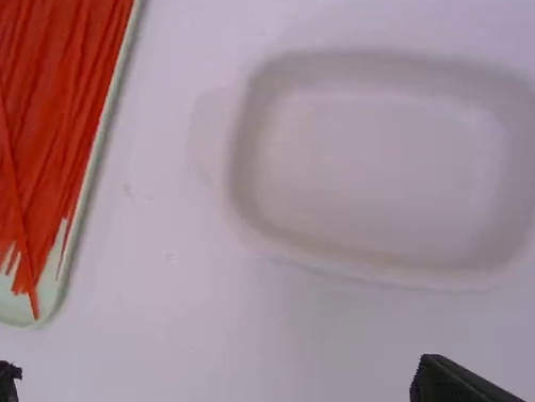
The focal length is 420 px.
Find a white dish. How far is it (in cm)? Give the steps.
Location: (389, 165)
Endpoints: (379, 279), (407, 54)
Span in pixels = √((407 - 379)² + (279 - 54)²) = 227 px
Physical span ≈ 14.1 cm
Depth = focal length × physical span / span in pixels = 420 × 14.1 / 227 = 26.1 cm
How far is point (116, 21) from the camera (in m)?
0.332
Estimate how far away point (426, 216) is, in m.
0.273
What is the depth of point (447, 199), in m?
0.271
